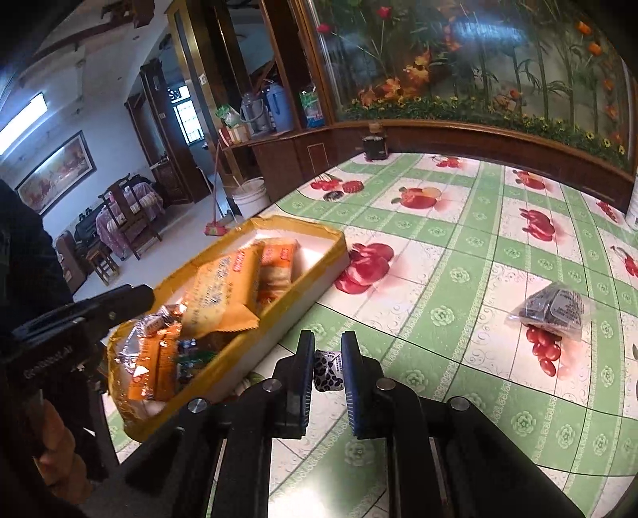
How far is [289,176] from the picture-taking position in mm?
1533

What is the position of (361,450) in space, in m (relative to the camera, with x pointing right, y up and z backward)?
(0.025, -0.121, -0.137)

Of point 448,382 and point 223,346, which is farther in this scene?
point 223,346

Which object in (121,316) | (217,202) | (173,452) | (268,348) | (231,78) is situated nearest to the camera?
(173,452)

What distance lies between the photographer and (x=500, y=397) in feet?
0.435

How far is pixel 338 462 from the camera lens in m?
0.133

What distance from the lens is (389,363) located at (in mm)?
184

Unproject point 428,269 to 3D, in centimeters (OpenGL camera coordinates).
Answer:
(11.1, 0.6, -24.8)

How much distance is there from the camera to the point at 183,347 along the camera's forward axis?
0.185 m

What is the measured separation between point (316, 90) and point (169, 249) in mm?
2181

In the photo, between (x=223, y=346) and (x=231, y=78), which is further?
(x=231, y=78)

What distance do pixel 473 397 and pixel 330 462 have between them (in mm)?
113

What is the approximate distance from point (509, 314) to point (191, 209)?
12.210 feet

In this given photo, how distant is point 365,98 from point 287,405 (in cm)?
145.0

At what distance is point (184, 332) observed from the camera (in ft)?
0.581

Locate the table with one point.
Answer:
(459, 279)

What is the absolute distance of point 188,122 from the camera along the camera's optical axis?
3610mm

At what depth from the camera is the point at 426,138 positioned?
100.3 centimetres
